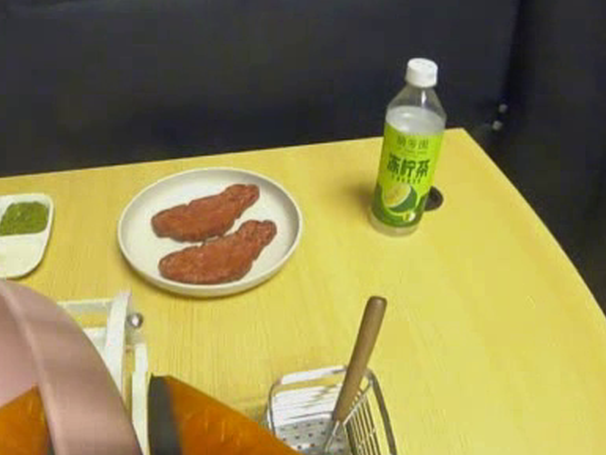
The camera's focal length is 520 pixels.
- Say the depth of the green-labelled bottle. [m] Answer in JSON.
- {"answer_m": 0.492}
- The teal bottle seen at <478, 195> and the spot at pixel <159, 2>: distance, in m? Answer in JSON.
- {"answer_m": null}
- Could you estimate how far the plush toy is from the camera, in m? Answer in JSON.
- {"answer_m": null}
- Point to a round white dish, then give the depth in m. Answer in JSON.
- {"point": [208, 232], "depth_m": 0.537}
